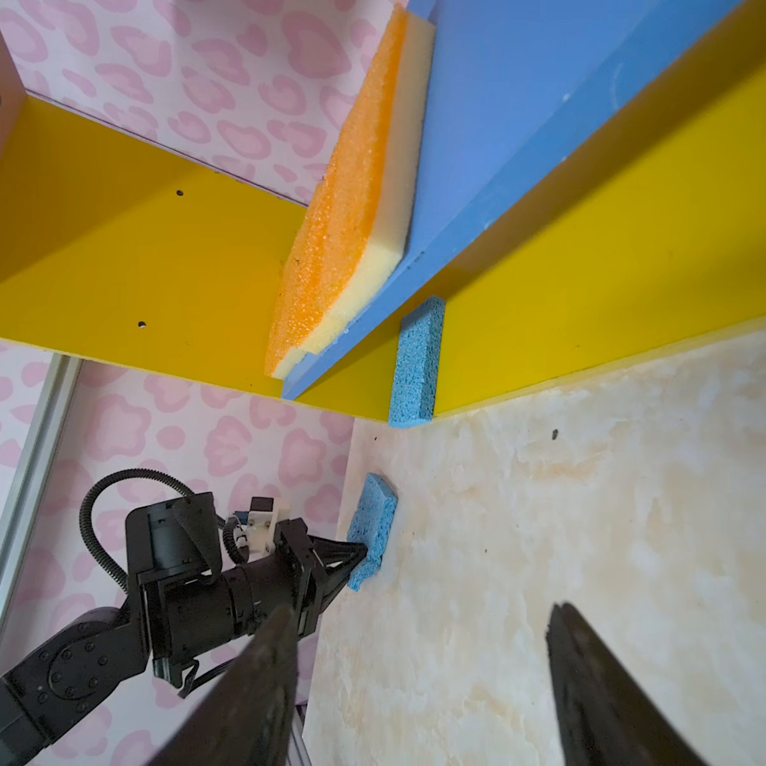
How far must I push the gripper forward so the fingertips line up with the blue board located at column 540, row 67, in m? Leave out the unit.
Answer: 0.068
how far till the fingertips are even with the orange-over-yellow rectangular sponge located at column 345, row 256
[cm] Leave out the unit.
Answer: 12.2
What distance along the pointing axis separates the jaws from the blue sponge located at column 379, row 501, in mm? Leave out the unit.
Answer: 319
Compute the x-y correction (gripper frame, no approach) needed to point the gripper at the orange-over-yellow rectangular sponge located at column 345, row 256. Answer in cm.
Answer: left 2.9, up 5.1
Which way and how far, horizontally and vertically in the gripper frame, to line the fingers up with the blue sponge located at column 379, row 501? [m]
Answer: left 0.042, down 0.243
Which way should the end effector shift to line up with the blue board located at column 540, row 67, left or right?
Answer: right
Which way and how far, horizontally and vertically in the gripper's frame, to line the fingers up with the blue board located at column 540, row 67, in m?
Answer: right 0.032, up 0.106
